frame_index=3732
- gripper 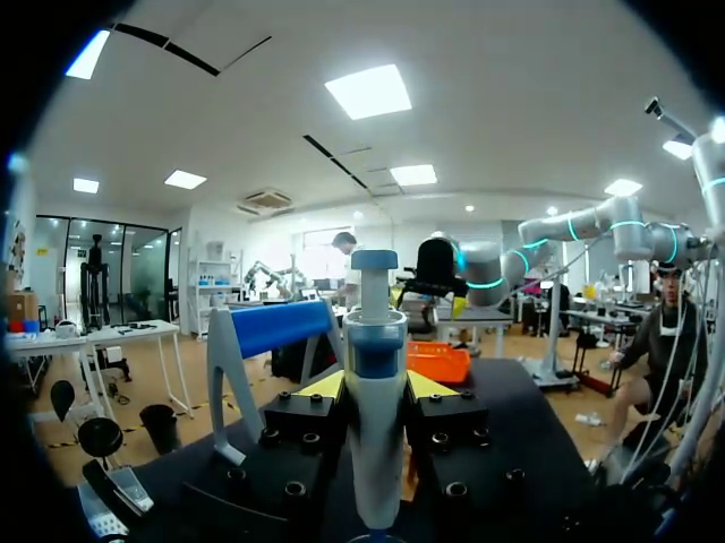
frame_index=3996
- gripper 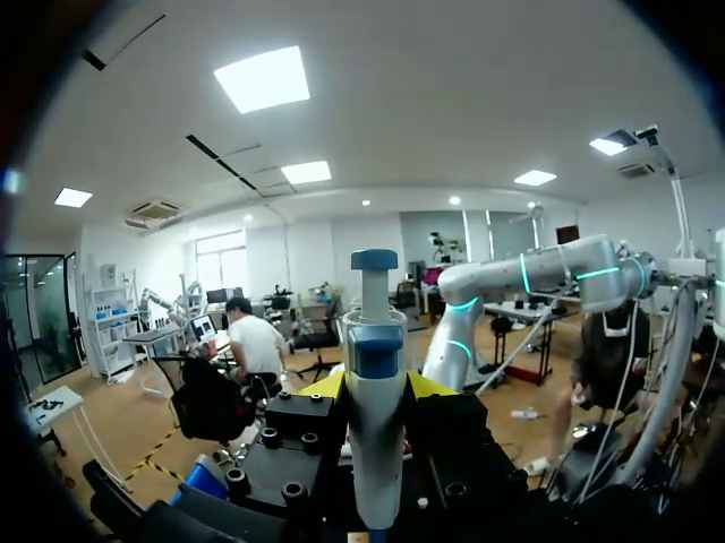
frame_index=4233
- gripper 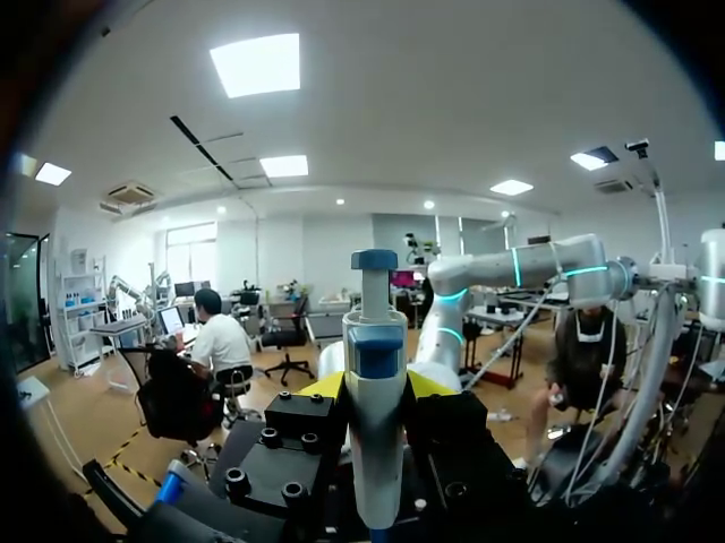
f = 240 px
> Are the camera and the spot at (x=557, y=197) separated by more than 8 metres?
no
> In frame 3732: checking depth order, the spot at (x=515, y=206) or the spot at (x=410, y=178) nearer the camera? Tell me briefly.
The spot at (x=410, y=178), I think.
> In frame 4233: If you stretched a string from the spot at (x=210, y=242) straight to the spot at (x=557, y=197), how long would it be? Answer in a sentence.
That's roughly 7.72 metres.
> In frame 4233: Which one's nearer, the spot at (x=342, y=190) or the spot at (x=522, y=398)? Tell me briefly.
Should be the spot at (x=522, y=398).
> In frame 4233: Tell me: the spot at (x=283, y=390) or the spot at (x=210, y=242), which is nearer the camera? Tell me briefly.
The spot at (x=283, y=390).
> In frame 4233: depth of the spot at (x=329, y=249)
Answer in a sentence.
Its depth is about 5.18 metres.
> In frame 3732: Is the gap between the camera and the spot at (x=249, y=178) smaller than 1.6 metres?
no
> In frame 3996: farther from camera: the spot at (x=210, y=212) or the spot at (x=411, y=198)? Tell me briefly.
The spot at (x=411, y=198).
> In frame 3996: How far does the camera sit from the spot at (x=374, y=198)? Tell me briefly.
Roughly 4.16 metres.
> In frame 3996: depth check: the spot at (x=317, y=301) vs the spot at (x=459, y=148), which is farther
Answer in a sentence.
I think the spot at (x=317, y=301).
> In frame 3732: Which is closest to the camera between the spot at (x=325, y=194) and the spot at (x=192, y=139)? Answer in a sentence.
The spot at (x=192, y=139) is in front.
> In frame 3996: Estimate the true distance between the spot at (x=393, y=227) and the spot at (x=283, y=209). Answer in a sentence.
It comes to 2.40 metres.
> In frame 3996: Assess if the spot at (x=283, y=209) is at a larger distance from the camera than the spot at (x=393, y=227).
no
